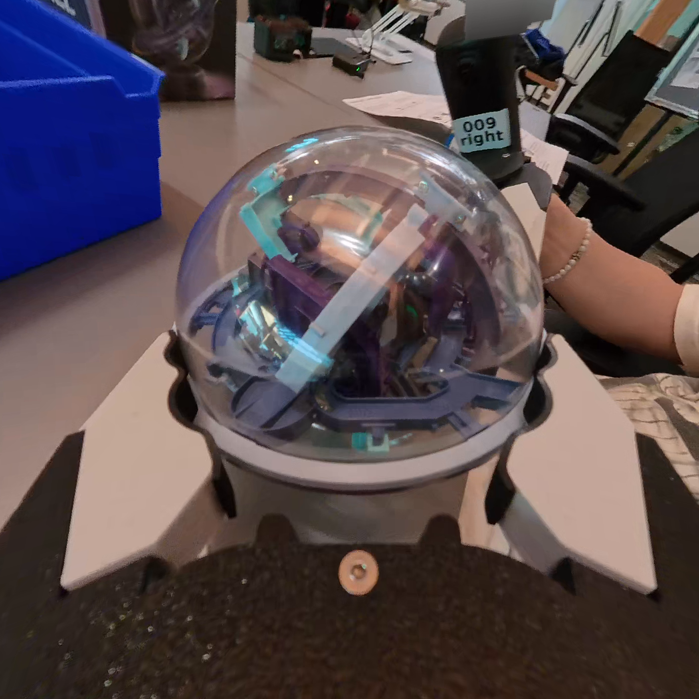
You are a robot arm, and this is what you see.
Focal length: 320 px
**Question:** Which is nearer to us in this shot, pixel [406, 495] or pixel [288, 550]?
**Answer:** Pixel [288, 550] is nearer.

**Question:** Out of pixel [384, 197] and pixel [411, 24], which is closer in?
**Answer:** It's pixel [384, 197].

**Question:** Please tell me whether pixel [425, 400] or pixel [675, 62] is farther from the camera.
**Answer:** Looks like pixel [675, 62].

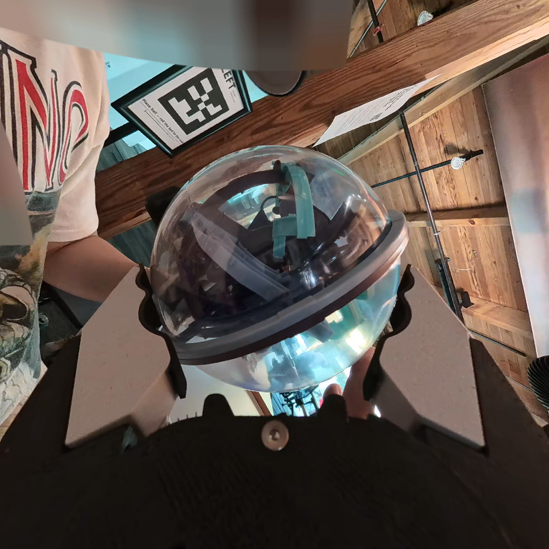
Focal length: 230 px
**Question:** Which is nearer to us in this shot, pixel [86, 223] or pixel [397, 285]?
**Answer:** Pixel [397, 285] is nearer.

**Question:** Out of pixel [378, 168] and pixel [482, 82], which is closer in?
**Answer:** It's pixel [482, 82].

**Question:** Please tell me whether pixel [474, 177] or pixel [127, 81] is farther from the camera.
**Answer:** Looks like pixel [474, 177].

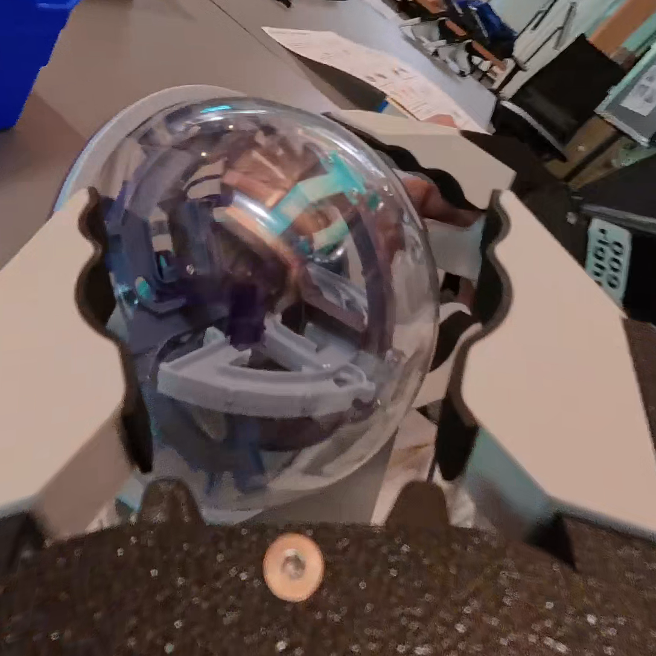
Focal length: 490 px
**Question:** Which is nearer to us in this shot, pixel [166, 17] or pixel [25, 337]?
**Answer:** Pixel [25, 337] is nearer.

**Question:** Out of pixel [530, 331] and pixel [521, 589], which is closer in?
**Answer:** It's pixel [521, 589].

**Question:** Please tell me whether pixel [43, 58] or pixel [15, 470] is farther from the camera.
**Answer:** Looks like pixel [43, 58].

